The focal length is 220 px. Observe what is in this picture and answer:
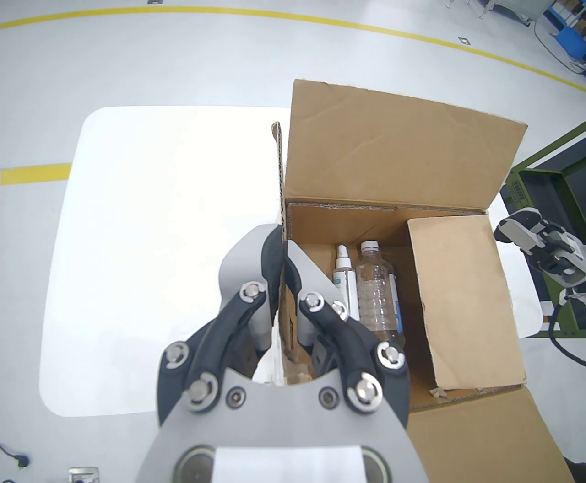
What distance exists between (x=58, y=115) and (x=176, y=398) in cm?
181.1

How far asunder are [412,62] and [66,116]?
8.252 feet

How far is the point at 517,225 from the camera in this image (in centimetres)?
26.8

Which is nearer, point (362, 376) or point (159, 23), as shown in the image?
point (362, 376)

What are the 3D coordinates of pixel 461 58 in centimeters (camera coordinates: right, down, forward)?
(169.0, -177.7, 189.6)

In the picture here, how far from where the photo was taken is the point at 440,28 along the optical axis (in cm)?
200.8

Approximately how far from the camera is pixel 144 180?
1.322ft

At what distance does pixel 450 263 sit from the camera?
0.277 meters

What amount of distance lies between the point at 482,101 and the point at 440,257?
2430mm

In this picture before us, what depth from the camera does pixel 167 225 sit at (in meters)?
0.385

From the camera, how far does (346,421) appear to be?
0.054 metres

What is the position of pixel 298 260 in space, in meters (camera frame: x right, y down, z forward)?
(0.007, 0.009, 0.114)

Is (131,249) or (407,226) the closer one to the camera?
(407,226)

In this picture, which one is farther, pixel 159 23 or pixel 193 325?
pixel 159 23

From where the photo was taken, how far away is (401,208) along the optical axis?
275 mm

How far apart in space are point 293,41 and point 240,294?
214.5 centimetres

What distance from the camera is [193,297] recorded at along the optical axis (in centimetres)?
35.5

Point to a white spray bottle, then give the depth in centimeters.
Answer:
(344,275), 33.0 centimeters

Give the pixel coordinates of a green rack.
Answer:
[549, 183]

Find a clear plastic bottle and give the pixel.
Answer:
(377,292)
